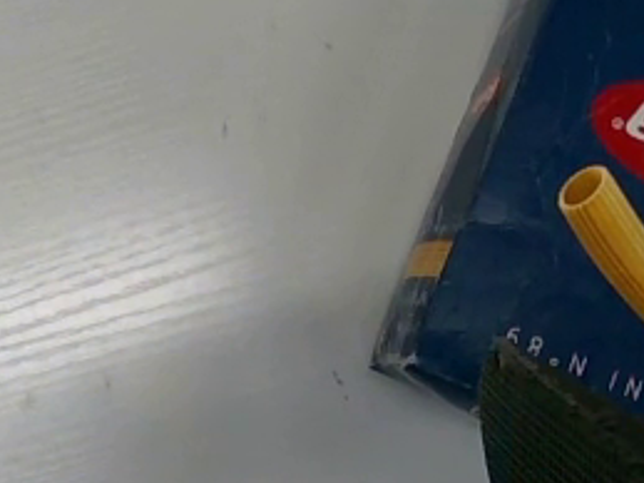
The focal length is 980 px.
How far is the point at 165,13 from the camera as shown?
0.362 m

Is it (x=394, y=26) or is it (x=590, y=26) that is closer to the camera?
(x=590, y=26)

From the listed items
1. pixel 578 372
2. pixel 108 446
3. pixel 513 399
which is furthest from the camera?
pixel 108 446

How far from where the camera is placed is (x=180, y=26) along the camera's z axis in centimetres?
36.2

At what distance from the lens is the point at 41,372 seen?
13.58 inches

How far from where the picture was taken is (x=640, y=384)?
0.997 feet

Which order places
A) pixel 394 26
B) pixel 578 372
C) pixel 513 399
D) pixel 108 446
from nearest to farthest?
pixel 513 399 < pixel 578 372 < pixel 108 446 < pixel 394 26

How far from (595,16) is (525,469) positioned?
0.219 meters

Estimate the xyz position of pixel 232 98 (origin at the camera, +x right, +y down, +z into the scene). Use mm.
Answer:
(-34, -53, 363)

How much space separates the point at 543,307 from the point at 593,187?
0.040m

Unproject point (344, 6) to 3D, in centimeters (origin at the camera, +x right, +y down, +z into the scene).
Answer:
(0.8, -8.9, 37.2)

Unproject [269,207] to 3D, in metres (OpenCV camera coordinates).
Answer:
(-0.020, -0.012, 0.362)

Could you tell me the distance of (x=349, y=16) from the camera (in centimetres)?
37.2

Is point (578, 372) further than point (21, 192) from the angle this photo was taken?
No

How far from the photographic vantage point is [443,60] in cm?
37.6

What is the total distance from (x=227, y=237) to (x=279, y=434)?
0.074m

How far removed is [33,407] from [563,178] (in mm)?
197

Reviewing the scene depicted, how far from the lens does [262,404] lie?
0.356 meters

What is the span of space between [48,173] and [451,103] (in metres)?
0.153

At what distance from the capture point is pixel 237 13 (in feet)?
1.200

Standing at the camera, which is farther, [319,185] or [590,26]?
[319,185]

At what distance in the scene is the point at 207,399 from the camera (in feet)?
1.157

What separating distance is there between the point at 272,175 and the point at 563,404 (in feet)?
0.839
